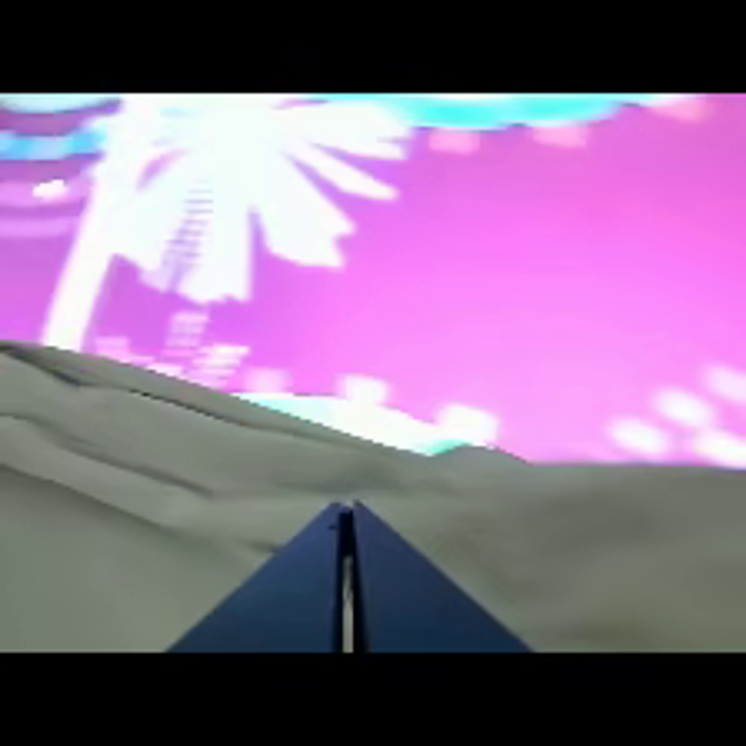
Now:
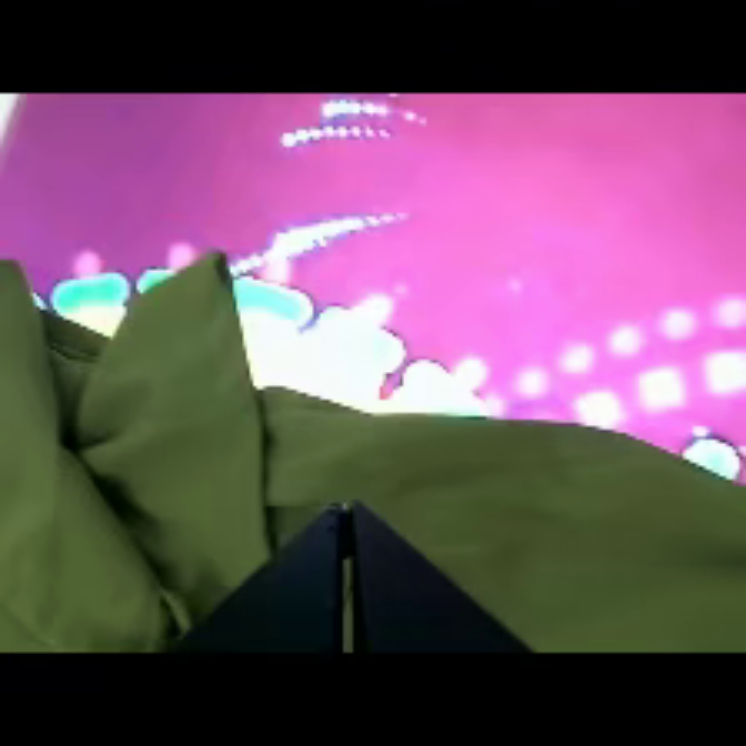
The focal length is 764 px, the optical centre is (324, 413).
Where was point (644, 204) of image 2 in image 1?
[695, 257]
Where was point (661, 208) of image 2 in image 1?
[713, 258]
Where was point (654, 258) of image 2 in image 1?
[716, 305]
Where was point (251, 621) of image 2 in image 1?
on the gripper
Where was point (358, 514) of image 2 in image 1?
on the gripper
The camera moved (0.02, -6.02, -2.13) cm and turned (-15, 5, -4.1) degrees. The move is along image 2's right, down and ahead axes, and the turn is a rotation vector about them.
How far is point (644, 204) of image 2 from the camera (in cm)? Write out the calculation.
Same point in image 1: (695, 257)
Lens distortion: small
Without the rotation = (695, 257) rotated by (15, -5, 4.1) degrees = (661, 70)
Parallax in y = 70 - 204 = -134 px
Pixels from centre = 70 - 413 = -343 px
Depth = (focal length * move down - pixels from centre * move ahead) / parallax = (764 * (-6.02) - (-343) * (-2.13)) / (-134) = (-4599.28 - 730.59) / (-134) = -5329.87 / (-134) = 39.8 cm
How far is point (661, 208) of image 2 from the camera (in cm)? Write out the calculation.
Same point in image 1: (713, 258)
Lens distortion: small
Without the rotation = (713, 258) rotated by (15, -5, 4.1) degrees = (679, 73)
Parallax in y = 73 - 208 = -135 px
Pixels from centre = 73 - 413 = -340 px
Depth = (focal length * move down - pixels from centre * move ahead) / parallax = (764 * (-6.02) - (-340) * (-2.13)) / (-135) = (-4599.28 - 724.2) / (-135) = -5323.48 / (-135) = 39.4 cm
